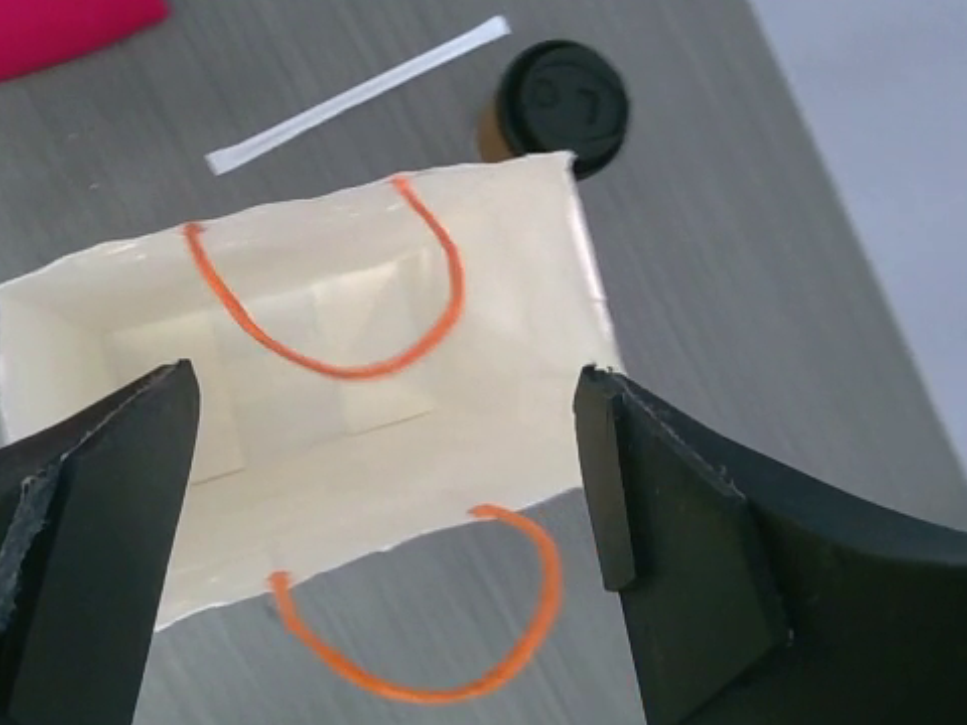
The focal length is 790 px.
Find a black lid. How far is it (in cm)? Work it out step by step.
Location: (565, 101)
Edges: (505, 80), (626, 130)
Apparent size = sqrt((626 - 505)**2 + (130 - 80)**2) = 131 px
Actual size ~ 8.2 cm
Depth = focal length * actual size / apparent size = 790 * 8.2 / 131 = 49.5 cm
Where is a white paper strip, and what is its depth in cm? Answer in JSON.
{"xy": [228, 160], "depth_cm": 52.8}
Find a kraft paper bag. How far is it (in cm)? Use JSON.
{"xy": [389, 337], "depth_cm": 55.0}
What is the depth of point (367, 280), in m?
0.549
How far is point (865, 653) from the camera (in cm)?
6.1
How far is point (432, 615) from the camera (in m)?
0.545
